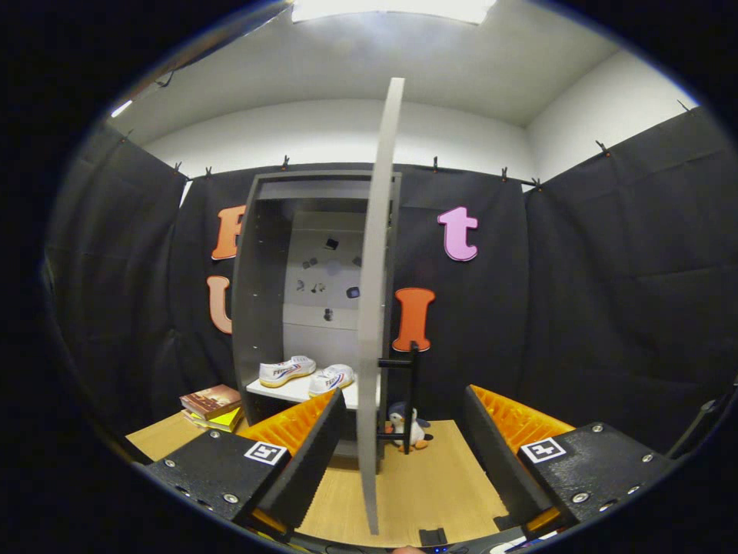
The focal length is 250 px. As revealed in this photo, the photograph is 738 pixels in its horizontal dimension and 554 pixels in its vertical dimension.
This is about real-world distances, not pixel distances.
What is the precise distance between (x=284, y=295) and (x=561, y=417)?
1213 mm

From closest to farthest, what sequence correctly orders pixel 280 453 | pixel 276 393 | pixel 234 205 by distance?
pixel 280 453 → pixel 276 393 → pixel 234 205

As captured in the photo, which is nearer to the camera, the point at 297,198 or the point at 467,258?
the point at 297,198

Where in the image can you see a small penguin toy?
(418, 436)

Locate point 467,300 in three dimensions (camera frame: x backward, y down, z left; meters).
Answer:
(-0.945, 0.106, -0.391)

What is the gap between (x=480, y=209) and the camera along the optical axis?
1.00 meters

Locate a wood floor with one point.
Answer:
(417, 485)

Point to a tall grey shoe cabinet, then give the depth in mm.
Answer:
(258, 292), 661 mm

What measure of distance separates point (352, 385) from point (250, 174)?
4.263 ft

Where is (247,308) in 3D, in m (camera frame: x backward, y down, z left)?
(-0.600, 0.090, 0.319)

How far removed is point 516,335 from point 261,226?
105.3cm

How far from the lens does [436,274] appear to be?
975mm

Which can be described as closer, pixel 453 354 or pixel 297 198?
pixel 297 198

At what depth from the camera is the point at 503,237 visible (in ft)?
3.17

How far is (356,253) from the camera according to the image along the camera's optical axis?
85.4 centimetres

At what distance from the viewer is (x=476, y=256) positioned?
97.0 centimetres

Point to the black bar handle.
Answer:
(410, 388)

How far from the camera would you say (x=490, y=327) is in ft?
3.02

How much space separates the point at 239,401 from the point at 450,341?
893 mm

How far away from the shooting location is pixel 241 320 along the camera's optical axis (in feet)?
1.84

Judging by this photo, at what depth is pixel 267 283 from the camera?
28.16 inches
